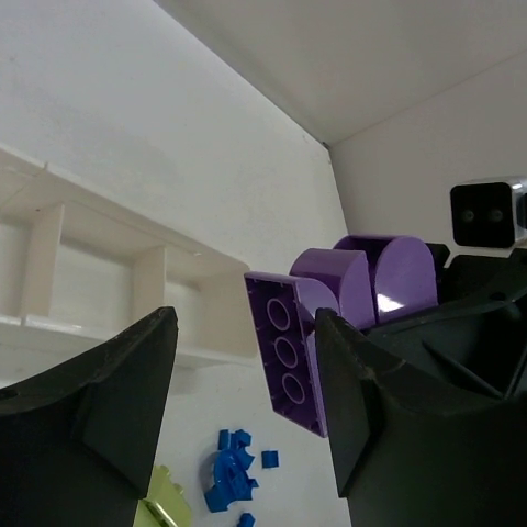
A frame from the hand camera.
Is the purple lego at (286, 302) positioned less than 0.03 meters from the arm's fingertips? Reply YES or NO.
YES
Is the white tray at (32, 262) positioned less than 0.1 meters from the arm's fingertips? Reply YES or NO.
NO
